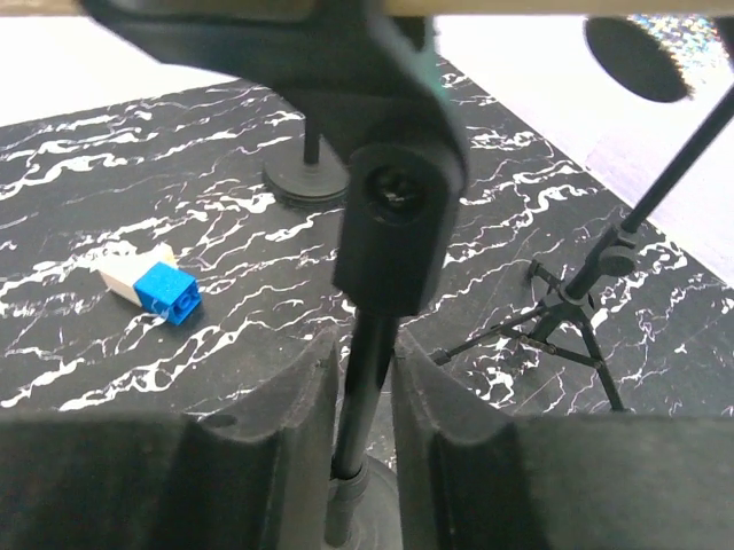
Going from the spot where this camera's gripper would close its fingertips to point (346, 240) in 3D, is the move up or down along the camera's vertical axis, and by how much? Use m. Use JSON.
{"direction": "up", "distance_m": 0.027}

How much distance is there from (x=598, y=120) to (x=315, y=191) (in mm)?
376

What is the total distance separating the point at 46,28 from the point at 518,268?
59.8 cm

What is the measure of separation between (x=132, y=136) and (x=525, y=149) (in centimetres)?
50.1

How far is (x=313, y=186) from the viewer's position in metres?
0.491

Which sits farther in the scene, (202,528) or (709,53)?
(709,53)

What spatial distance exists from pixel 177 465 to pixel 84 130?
614 mm

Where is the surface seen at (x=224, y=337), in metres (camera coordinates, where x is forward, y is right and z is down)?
(0.384, -0.122, 0.049)

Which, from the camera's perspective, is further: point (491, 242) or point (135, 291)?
point (491, 242)

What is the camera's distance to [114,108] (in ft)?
1.812

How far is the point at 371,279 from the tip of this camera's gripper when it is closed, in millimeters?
66

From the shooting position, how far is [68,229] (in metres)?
0.431

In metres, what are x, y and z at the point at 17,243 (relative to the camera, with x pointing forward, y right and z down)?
(0.414, -0.326, -0.034)

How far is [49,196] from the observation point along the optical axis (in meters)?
0.453

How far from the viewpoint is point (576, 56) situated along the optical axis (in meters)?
0.564

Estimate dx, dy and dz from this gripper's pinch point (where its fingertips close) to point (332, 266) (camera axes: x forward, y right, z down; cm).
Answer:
(29.6, -3.4, -3.3)

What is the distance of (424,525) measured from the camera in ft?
0.213

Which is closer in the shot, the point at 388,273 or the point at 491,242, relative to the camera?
the point at 388,273

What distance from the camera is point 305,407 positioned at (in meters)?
0.082

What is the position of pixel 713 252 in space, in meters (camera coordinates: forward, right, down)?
(0.508, 0.396, -0.031)

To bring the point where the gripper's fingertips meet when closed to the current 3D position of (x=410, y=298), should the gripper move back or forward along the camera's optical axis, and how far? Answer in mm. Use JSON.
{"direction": "back", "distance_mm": 62}

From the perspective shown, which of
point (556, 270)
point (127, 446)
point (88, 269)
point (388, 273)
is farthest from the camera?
point (556, 270)

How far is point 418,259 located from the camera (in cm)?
8.0

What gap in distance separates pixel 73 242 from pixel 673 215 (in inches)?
25.78

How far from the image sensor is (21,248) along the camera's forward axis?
16.22 inches

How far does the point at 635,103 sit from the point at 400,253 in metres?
0.579

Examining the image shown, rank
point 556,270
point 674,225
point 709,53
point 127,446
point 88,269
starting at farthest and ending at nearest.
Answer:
1. point 674,225
2. point 556,270
3. point 88,269
4. point 709,53
5. point 127,446
